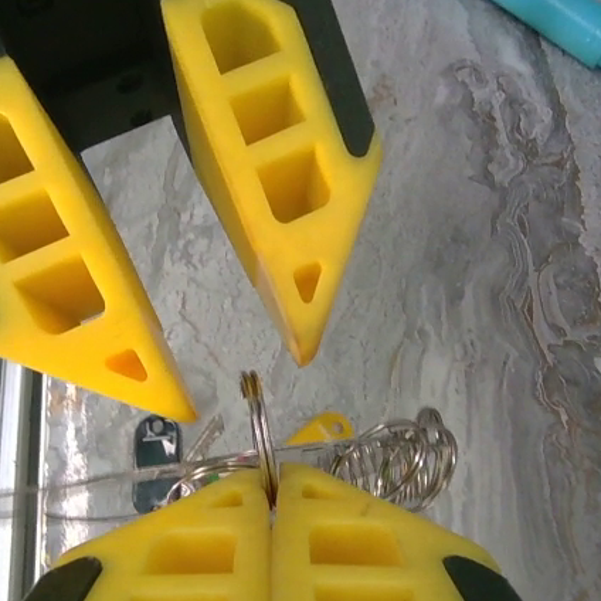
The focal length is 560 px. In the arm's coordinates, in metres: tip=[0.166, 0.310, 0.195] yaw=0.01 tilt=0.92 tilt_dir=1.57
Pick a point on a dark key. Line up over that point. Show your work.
Dark key: pixel (155, 442)
Spot straight below the gripper: (265, 545)
Error right in the image ≈ -0.054 m
Error up in the image ≈ 0.047 m
Image right, in the arm's axes = (cos(yaw), sin(yaw)) = (cos(0.01), sin(0.01)) = (1.000, 0.010)
Image up, in the arm's axes = (-sin(yaw), cos(yaw)) = (-0.010, 1.000)
Move = error right × image right + error up × image up = -0.054 × (1.000, 0.010) + 0.047 × (-0.010, 1.000) = (-0.054, 0.046) m
Goal = tip + move = (0.166, 0.310) + (-0.054, 0.046) = (0.112, 0.356) m
Length of the move = √((-0.054)² + 0.046²) = 0.071 m
Lined up already (within 0.02 m)? 0.071 ≥ 0.02, so no
